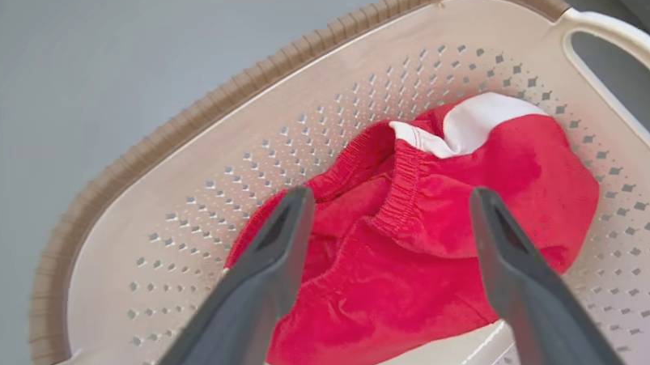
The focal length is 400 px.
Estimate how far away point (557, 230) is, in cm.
21.6
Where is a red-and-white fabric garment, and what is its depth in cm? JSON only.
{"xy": [391, 290], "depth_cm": 25.2}
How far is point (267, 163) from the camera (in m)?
0.22
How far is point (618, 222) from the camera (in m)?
0.24
